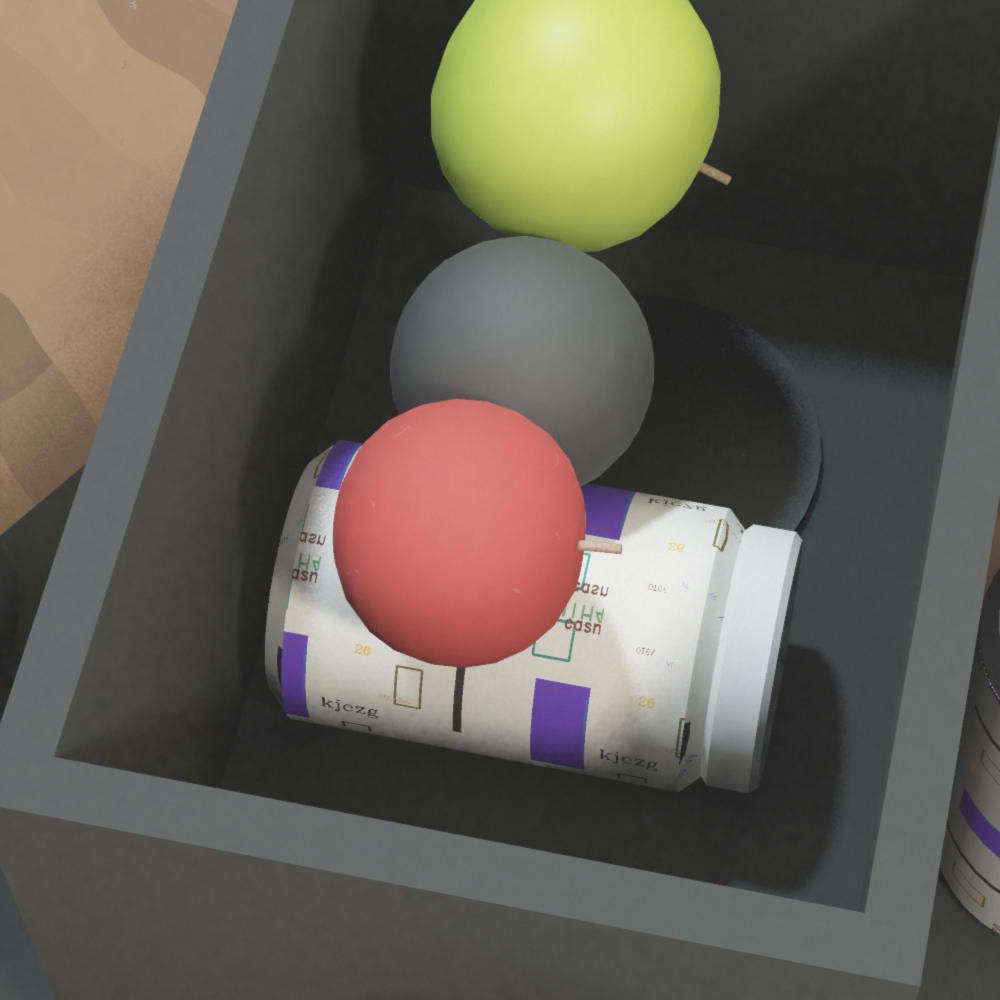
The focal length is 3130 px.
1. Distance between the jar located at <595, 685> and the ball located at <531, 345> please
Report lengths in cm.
about 8.9 cm
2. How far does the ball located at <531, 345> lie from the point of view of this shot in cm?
about 75.9 cm
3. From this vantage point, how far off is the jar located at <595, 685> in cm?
about 78.5 cm
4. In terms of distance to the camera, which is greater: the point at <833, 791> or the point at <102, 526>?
the point at <833, 791>
